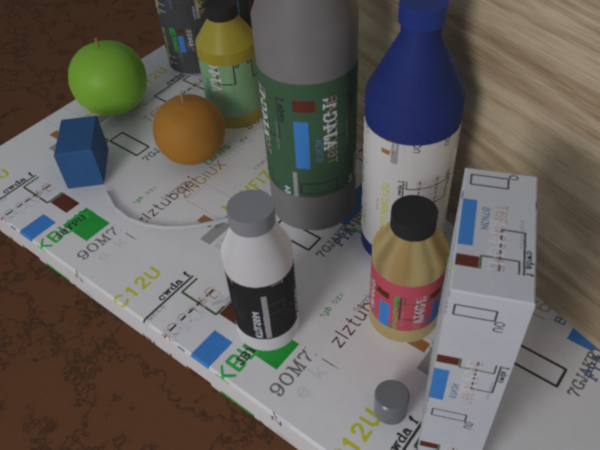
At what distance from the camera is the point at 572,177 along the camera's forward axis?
40.8cm

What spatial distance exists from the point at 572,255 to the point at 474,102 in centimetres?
12.7

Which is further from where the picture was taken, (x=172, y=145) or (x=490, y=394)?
(x=172, y=145)

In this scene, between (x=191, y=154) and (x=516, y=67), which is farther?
(x=191, y=154)

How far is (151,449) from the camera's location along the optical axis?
43.49 inches

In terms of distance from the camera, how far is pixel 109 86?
24.93 inches

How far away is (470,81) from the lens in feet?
1.478

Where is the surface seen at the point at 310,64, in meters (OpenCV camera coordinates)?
(0.007, -0.110, 0.433)

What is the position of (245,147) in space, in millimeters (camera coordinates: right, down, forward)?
(-54, -78, 636)

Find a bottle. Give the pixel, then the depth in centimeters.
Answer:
[408,271], 41.4 centimeters

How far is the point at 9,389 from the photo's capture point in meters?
1.200

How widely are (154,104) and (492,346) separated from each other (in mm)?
502

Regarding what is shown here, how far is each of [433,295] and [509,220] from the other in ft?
0.455

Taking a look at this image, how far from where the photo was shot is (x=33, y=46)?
206.4cm

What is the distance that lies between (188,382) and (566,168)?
93.2cm

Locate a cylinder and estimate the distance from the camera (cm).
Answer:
(391,402), 41.6 cm

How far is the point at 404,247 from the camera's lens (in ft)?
1.345

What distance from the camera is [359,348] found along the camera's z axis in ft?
1.541

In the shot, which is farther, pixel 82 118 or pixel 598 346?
pixel 82 118
